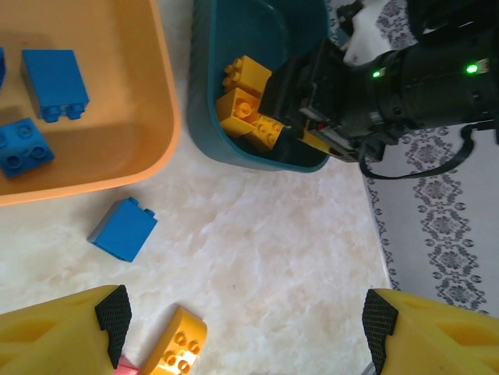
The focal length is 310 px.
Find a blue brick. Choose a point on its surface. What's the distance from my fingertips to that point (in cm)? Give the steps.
Where the fingertips would meet: pixel (246, 302), depth ≈ 9.4 cm
Blue brick: pixel (122, 229), depth ≈ 23.0 cm
Forward = object depth − fingertip depth = 23.0 − 9.4 = 13.6 cm
Right of the fingertips ≈ -9.2 cm
Down from the fingertips ≈ -0.5 cm
Straight-line distance = √(forward² + right² + down²) = √(13.6² + (-9.2)² + (-0.5)²) = 16.4 cm
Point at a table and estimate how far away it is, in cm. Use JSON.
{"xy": [257, 234], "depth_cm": 34.9}
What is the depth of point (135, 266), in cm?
26.3
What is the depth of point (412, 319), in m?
0.07
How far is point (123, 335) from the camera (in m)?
0.09
